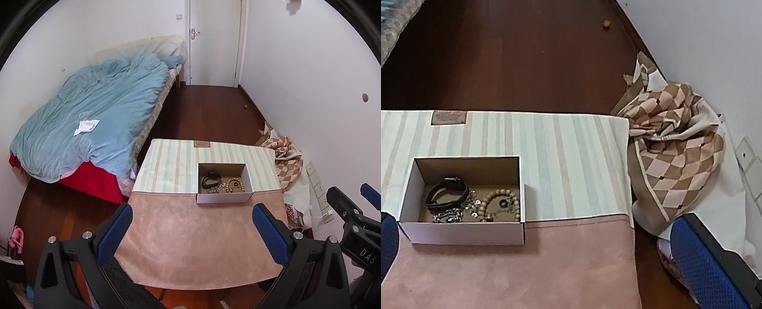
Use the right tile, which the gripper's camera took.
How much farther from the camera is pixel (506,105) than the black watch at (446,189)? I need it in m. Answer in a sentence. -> Pixel (506,105) is farther from the camera than the black watch at (446,189) by 0.83 m.
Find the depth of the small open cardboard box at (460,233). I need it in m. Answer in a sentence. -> The camera sees the small open cardboard box at (460,233) at a depth of 0.44 m.
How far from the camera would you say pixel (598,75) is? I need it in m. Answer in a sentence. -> Pixel (598,75) sits 1.56 m from the camera.
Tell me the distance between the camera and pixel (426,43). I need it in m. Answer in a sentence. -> Along the camera's viewing axis, pixel (426,43) is 1.66 m out.
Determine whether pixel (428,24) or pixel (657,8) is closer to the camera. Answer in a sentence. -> In the comparison between pixel (428,24) and pixel (657,8), the closer to the camera is pixel (657,8).
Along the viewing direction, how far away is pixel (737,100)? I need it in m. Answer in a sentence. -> The camera's distance to pixel (737,100) comes out to 0.91 m.
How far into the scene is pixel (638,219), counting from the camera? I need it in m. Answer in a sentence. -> The z-distance from the camera to pixel (638,219) is 0.95 m.
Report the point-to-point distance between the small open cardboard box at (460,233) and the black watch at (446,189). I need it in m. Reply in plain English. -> Straight-line distance, the small open cardboard box at (460,233) to the black watch at (446,189): 0.12 m.
